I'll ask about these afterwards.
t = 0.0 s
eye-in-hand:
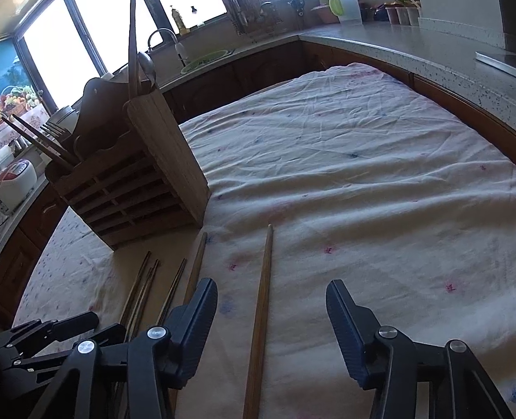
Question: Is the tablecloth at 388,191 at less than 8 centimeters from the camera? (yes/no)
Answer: no

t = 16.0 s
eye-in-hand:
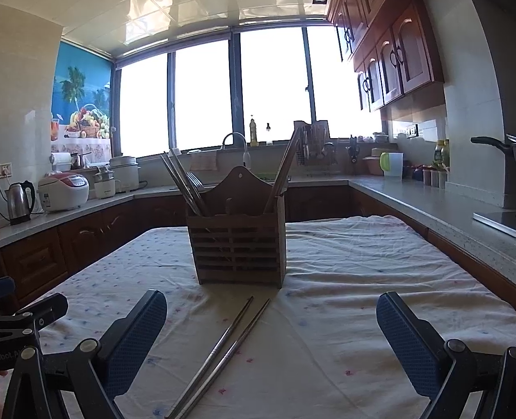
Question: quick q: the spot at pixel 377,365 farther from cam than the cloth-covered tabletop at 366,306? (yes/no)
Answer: no

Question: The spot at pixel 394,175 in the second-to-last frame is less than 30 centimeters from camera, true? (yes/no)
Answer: yes

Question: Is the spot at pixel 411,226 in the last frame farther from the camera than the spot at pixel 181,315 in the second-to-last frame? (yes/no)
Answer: yes

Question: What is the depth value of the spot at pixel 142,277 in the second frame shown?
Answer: 43.0 centimeters

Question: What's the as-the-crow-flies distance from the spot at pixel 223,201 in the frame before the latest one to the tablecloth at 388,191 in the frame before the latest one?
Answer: 16.1 centimeters

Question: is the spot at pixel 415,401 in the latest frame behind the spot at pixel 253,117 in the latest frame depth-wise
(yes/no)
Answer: no

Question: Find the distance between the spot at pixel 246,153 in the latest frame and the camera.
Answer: 187.2 centimeters

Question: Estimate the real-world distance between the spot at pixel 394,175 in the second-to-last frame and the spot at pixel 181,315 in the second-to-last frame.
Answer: 19.9 centimeters

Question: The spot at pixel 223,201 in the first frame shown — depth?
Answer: 26.2 centimeters

